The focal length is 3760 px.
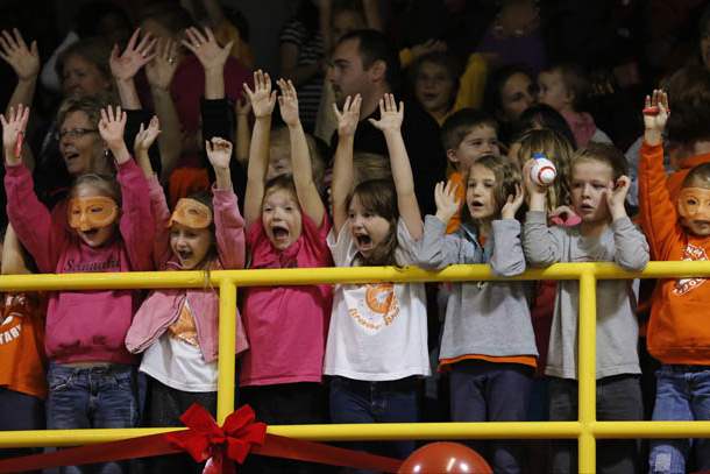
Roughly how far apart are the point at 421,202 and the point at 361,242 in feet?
4.21

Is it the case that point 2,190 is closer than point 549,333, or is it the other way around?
point 549,333

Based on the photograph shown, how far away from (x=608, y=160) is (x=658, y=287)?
550 millimetres

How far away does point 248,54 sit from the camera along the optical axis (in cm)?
2045

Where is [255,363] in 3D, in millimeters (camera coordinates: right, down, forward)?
(-405, 517, 15312)

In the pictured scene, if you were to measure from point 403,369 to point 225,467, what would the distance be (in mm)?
822

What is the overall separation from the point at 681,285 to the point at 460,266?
0.89 meters

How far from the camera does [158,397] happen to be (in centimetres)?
1541

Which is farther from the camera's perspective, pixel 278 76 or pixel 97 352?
pixel 278 76

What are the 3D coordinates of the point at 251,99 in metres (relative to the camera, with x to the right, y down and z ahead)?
(-0.44, -0.58, 15.93)

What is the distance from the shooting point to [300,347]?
600 inches

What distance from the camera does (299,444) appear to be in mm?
14797

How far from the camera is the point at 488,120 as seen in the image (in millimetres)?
17141

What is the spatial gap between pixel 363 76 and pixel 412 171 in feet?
3.74

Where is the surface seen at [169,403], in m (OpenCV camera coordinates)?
(-0.76, 0.68, 15.38)

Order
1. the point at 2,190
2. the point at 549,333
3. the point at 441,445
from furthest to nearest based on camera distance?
the point at 2,190 → the point at 549,333 → the point at 441,445

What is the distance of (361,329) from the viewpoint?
49.7 ft

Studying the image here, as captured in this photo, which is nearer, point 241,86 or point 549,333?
point 549,333

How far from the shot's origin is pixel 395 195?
15.5 meters

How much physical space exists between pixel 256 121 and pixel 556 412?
1977 millimetres

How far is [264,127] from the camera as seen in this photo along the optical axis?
52.2 feet

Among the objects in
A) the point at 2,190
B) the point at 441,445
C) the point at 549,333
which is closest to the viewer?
the point at 441,445

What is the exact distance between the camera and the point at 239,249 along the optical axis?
15453 mm
